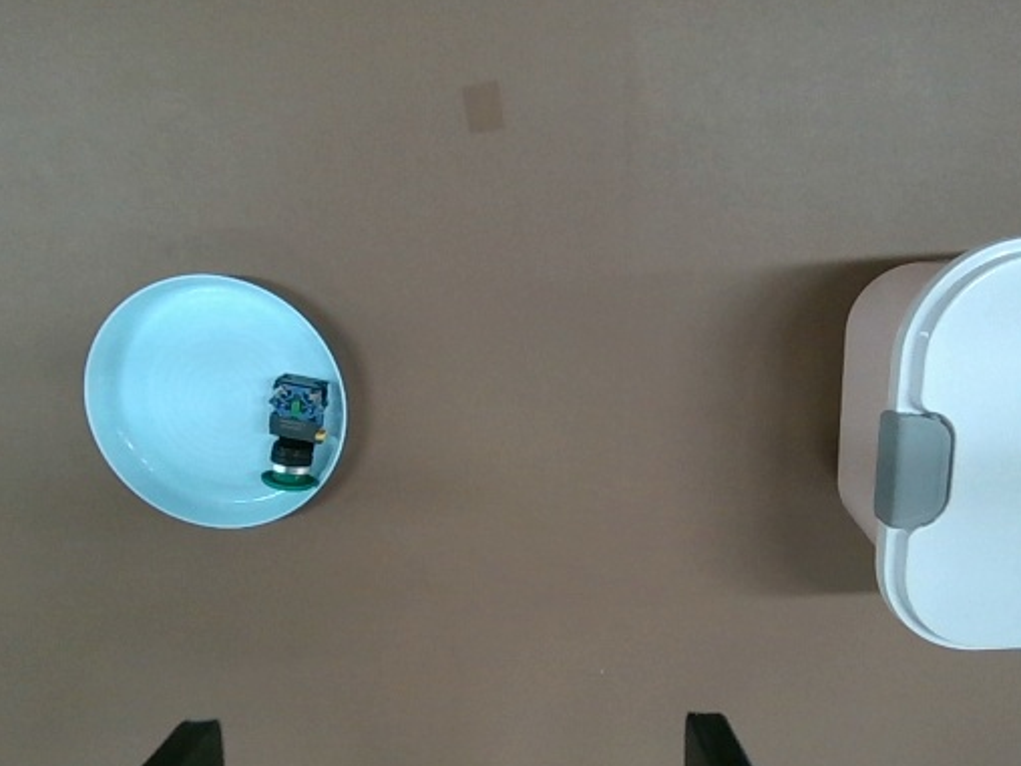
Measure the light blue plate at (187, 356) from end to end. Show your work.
True span ≈ 18.3 cm
Endpoints: (85, 402), (344, 402)
Span in pixels = 344 − 85 = 259 px
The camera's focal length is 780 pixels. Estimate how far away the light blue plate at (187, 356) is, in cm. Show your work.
Depth = focal length × true span / span in pixels = 780 × 18.3 / 259 = 55.1 cm
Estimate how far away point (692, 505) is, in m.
0.588
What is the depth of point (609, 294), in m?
0.543
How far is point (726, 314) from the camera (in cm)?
54.7
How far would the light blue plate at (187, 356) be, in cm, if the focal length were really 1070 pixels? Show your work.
Depth = focal length × true span / span in pixels = 1070 × 18.3 / 259 = 75.6 cm
